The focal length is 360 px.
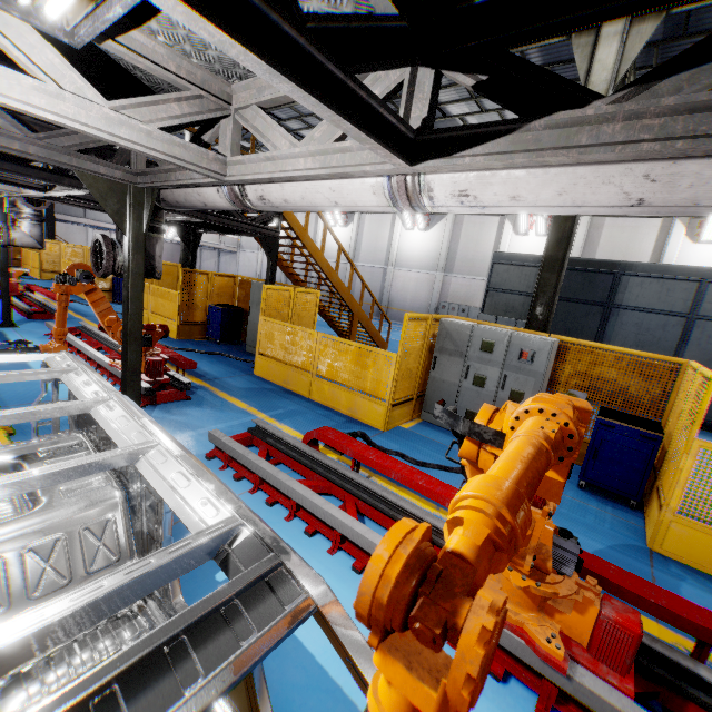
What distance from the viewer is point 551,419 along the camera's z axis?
54.5 inches

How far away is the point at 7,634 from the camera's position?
0.74 meters

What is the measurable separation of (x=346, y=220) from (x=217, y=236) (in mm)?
15469

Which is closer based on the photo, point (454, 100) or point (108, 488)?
point (108, 488)

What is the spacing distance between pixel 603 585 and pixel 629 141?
3.28 meters

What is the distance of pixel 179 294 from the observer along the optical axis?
11.1 m

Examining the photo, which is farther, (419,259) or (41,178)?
(419,259)

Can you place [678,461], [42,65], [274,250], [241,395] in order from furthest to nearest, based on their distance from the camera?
[274,250], [241,395], [678,461], [42,65]

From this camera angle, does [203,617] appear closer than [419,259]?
Yes

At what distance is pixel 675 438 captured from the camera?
16.0 feet

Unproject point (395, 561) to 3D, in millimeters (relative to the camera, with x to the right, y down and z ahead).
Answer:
(81, 423, 733)

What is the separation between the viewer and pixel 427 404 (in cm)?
751

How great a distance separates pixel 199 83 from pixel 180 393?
5017 mm

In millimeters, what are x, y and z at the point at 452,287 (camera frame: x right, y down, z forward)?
(6627, -4712, 24516)

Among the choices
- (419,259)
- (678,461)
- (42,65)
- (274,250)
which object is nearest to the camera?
(42,65)

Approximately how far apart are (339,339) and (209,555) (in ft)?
20.4

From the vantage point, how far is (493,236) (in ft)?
74.3

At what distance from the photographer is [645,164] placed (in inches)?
64.7

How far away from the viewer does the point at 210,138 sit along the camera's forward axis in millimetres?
3490

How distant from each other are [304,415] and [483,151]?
5694 mm

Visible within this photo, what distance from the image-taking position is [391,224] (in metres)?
27.1

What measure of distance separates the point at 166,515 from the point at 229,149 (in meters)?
3.06

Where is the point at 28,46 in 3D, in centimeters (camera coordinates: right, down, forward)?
(-203, -192, 221)
